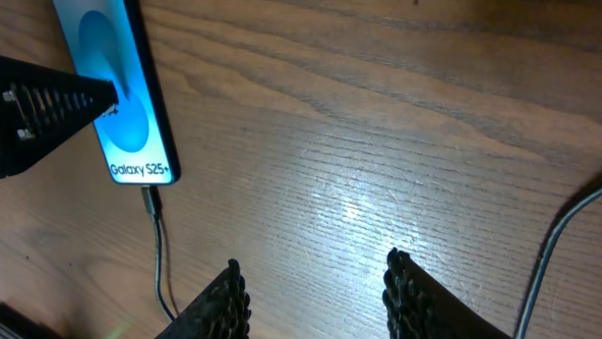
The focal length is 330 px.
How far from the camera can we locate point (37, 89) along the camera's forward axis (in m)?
0.194

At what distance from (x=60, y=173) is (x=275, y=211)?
245mm

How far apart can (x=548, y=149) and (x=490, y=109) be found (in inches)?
1.22

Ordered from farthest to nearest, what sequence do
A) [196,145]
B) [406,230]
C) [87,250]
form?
1. [87,250]
2. [196,145]
3. [406,230]

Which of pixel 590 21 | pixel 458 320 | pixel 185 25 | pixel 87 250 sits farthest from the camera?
pixel 87 250

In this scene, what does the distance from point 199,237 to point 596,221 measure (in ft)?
0.825

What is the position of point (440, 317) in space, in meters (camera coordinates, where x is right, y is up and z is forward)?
(0.027, -0.028, 0.063)

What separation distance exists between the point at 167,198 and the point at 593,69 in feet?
0.907

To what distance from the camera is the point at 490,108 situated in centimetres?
15.3

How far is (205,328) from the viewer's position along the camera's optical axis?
0.232ft

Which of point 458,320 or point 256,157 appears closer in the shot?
point 458,320

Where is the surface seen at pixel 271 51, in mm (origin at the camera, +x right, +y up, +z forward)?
(-17, 69, 192)

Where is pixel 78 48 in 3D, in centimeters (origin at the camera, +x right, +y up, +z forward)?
(-16.5, 9.0, 24.5)

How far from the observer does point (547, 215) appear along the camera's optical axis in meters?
0.157

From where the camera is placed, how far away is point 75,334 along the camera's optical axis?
0.439m

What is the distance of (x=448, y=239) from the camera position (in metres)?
0.182

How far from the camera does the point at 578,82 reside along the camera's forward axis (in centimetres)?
13.7

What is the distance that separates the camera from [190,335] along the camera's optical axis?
65mm

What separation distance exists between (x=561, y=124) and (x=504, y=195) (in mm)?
41

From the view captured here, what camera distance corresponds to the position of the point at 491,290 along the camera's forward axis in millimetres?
180

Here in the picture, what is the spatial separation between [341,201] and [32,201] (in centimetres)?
37.0

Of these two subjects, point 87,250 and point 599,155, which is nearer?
point 599,155

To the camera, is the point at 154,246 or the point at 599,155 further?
the point at 154,246
